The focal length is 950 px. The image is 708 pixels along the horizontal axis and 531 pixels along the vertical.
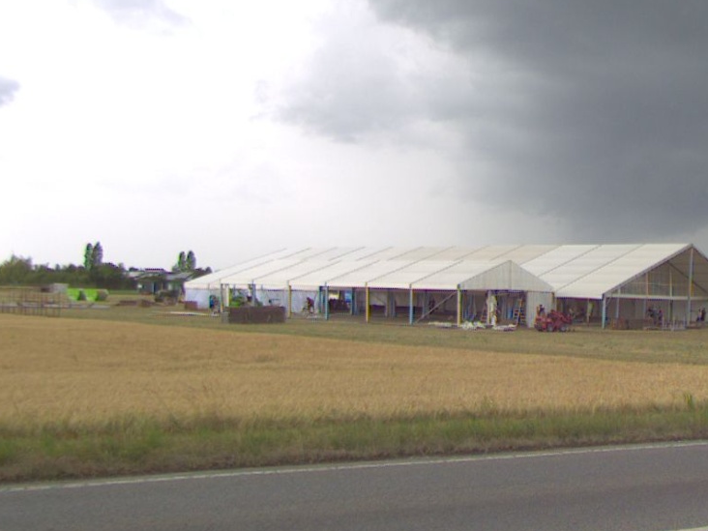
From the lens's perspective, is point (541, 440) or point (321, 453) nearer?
point (321, 453)

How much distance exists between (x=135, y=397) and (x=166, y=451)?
16.0ft

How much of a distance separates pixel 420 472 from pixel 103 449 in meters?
3.04

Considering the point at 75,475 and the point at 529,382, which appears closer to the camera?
the point at 75,475

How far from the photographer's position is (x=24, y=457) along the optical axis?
360 inches

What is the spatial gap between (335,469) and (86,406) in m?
5.41

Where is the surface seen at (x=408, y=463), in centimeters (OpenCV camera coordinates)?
(54, 184, 918)

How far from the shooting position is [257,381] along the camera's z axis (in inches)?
678

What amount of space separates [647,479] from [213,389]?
8.94m

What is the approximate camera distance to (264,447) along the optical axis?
9.86m

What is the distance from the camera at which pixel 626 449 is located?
32.9 ft

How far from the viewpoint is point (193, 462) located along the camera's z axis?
9.35m

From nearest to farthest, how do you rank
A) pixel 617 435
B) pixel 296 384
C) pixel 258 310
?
pixel 617 435 < pixel 296 384 < pixel 258 310

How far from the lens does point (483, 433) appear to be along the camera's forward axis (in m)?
10.9

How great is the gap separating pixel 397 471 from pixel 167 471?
204 centimetres

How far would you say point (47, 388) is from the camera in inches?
593

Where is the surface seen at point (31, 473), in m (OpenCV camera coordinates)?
(-2.78, 1.77, 8.92)

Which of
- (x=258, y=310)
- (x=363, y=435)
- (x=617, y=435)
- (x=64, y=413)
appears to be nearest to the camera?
(x=363, y=435)

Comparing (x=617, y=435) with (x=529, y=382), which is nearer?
(x=617, y=435)

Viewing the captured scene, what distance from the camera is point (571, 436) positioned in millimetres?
11002

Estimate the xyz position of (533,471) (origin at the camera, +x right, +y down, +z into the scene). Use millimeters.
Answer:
(1662, 1838, 8634)

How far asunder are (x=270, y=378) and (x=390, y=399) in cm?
359

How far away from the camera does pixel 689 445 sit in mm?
10377
